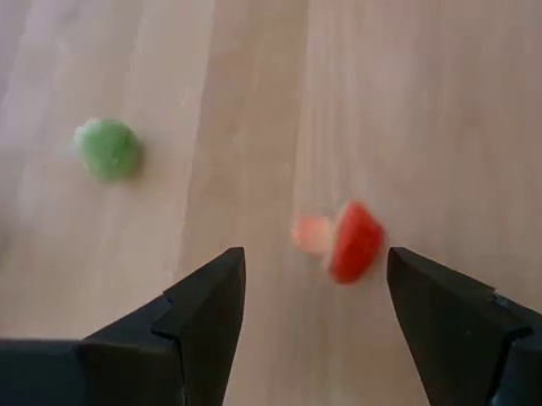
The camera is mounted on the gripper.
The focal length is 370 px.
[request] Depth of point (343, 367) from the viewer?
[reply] That's 12.1 cm.
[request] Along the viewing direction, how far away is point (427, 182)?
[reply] That's 12.4 cm.
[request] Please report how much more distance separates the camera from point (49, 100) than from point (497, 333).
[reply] About 15.7 cm further away.
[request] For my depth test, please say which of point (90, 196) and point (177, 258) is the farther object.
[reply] Point (90, 196) is deeper.
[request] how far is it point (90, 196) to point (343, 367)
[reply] The distance is about 14.3 cm.
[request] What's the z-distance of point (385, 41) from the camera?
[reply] 14.3 cm, roughly.
